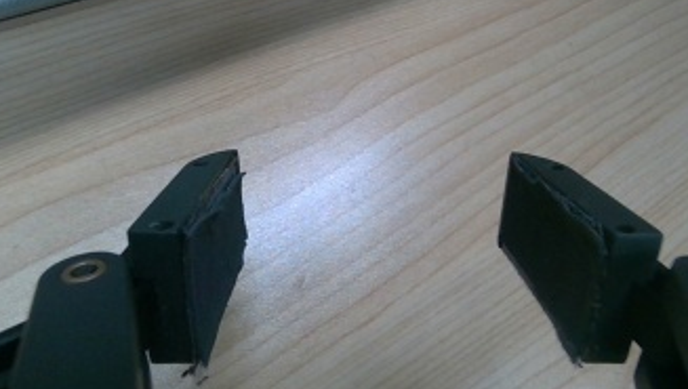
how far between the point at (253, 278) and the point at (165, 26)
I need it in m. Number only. 0.096
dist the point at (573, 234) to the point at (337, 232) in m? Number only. 0.078
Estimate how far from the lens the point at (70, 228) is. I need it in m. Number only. 0.127
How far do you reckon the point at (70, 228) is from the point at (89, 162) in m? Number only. 0.021
